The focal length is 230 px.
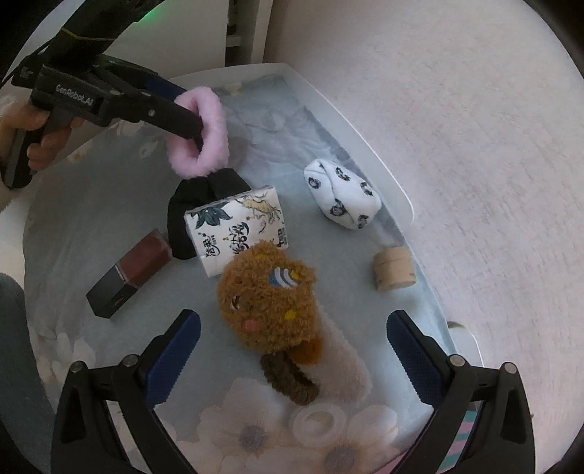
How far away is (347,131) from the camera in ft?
0.675

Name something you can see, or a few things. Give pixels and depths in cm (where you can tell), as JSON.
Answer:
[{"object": "floral mat", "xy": [91, 204]}, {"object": "plush toy", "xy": [268, 295], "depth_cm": 11.6}, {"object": "dark lipstick box", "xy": [127, 275], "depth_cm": 12.5}, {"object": "ring", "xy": [215, 131]}, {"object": "cylinder", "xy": [394, 268], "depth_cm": 15.8}]

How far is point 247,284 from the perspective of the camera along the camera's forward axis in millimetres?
121

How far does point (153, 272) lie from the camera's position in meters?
0.144

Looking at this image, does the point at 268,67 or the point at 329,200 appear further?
the point at 268,67

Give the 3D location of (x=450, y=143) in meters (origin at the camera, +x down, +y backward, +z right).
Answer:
(-0.074, -0.116, 0.113)

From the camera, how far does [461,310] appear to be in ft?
0.489

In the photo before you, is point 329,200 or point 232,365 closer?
point 232,365

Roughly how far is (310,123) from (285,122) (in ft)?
0.101

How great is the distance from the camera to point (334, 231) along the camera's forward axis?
19.1 cm

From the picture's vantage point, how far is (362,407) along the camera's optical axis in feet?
0.446

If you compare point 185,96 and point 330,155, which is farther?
point 330,155

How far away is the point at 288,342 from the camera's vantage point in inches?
4.45

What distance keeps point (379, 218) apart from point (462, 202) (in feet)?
0.287

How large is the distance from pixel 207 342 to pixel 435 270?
0.641 feet

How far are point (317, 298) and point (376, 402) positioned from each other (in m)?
0.103

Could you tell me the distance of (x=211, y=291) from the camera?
0.499 feet

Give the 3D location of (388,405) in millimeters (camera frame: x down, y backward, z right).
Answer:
(133, -139, 82)
